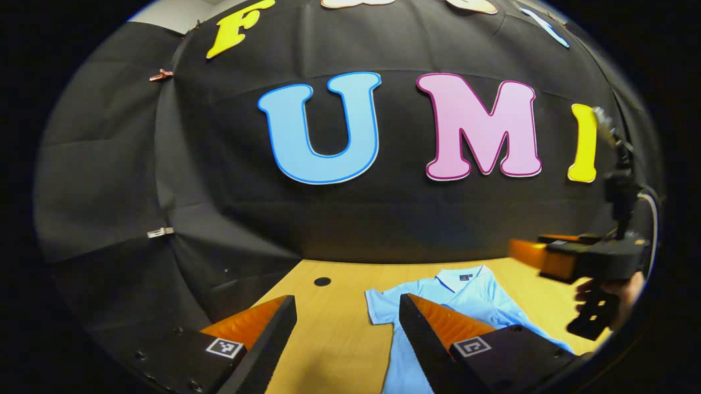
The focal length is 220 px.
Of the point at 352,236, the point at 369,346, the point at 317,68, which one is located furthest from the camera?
the point at 352,236

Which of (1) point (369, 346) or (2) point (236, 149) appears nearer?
(1) point (369, 346)

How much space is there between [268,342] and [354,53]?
615mm

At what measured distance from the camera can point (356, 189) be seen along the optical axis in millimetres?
542

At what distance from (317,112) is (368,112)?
4.94 inches

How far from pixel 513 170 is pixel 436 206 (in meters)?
0.25

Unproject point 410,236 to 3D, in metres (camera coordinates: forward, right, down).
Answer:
(0.582, 0.173, 0.129)

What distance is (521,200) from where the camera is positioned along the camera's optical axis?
454 mm

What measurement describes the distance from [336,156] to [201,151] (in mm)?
461

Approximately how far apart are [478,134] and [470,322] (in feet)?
1.65

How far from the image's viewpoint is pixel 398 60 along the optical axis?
42.0cm

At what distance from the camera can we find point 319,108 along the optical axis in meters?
0.49

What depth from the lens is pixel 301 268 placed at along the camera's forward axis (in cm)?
66.8

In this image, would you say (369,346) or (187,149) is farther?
(187,149)

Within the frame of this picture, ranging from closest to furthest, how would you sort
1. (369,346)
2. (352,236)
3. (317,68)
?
(369,346), (317,68), (352,236)

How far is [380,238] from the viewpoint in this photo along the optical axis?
60.5cm

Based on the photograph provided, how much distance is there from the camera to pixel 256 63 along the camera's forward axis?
46.0 centimetres

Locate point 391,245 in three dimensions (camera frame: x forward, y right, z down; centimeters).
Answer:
(61.6, 12.6, 16.5)

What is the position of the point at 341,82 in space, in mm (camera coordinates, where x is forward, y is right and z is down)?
(456, -21, -324)

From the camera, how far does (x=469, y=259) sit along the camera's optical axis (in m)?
0.58

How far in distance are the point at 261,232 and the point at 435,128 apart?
0.62 metres

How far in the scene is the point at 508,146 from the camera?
42.7 cm

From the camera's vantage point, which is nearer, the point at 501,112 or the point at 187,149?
the point at 501,112
